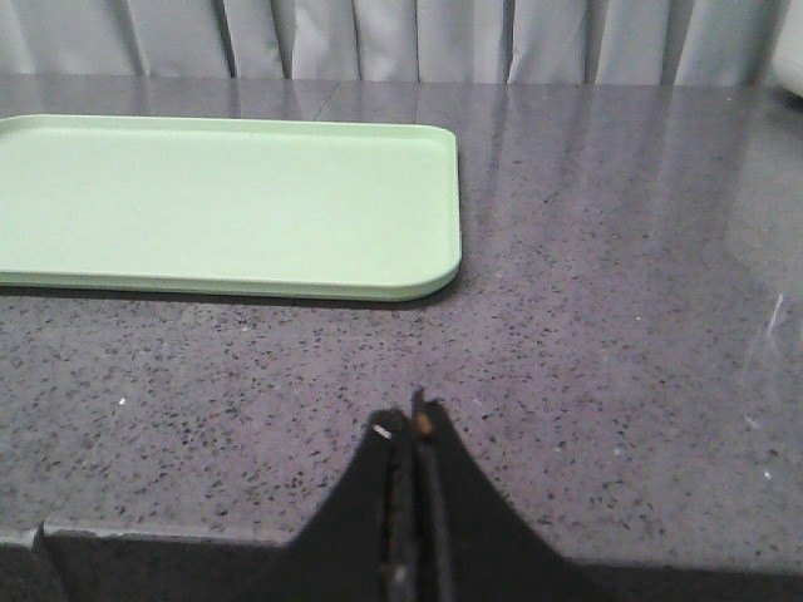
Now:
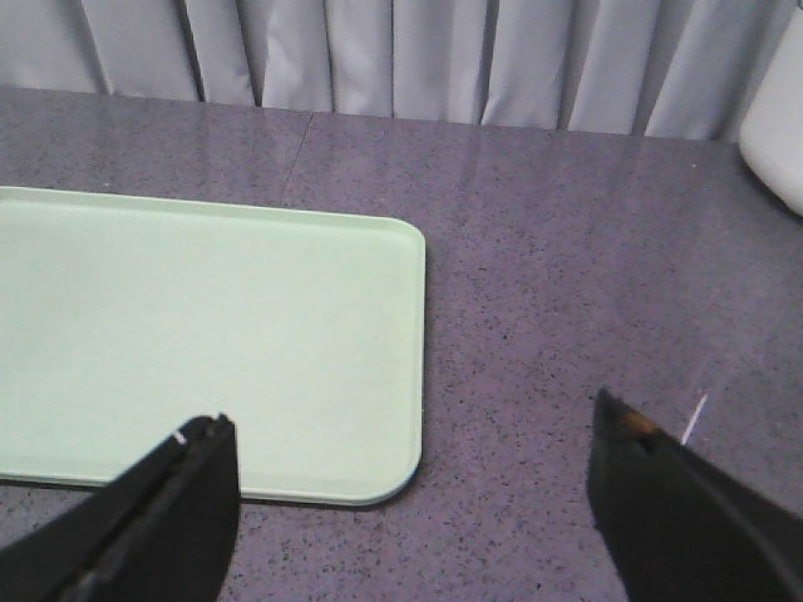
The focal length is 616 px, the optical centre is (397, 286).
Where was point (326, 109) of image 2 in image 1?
[354, 77]
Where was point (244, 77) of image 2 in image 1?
[273, 50]
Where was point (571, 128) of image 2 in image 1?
[599, 81]
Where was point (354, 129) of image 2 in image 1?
[381, 89]
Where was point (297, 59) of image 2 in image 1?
[325, 27]
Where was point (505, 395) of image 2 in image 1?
[550, 236]
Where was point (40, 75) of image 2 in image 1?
[82, 61]
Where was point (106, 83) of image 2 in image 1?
[143, 64]
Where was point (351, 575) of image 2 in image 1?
[391, 351]
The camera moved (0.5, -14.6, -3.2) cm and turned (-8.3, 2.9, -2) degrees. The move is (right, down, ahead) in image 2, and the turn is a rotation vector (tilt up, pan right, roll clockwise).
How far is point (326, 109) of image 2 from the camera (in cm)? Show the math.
Same point in image 1: (354, 77)
Lens distortion: small
Without the rotation = (354, 77) rotated by (8.3, -2.9, 2) degrees = (328, -32)
Disparity in y = -32 - 109 = -141 px
Pixels from centre = -32 - 286 = -318 px
Depth = (focal length * move down - pixels from centre * move ahead) / disparity = (616 * (-14.6) - (-318) * (-3.2)) / (-141) = (-8993.6 - 1017.6) / (-141) = -10011.2 / (-141) = 71.0 cm
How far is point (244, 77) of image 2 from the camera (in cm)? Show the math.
Same point in image 1: (273, 50)
Lens distortion: small
Without the rotation = (273, 50) rotated by (8.3, -2.9, 2) degrees = (241, -68)
Disparity in y = -68 - 77 = -145 px
Pixels from centre = -68 - 286 = -354 px
Depth = (focal length * move down - pixels from centre * move ahead) / disparity = (616 * (-14.6) - (-354) * (-3.2)) / (-145) = (-8993.6 - 1132.8) / (-145) = -10126.4 / (-145) = 69.8 cm
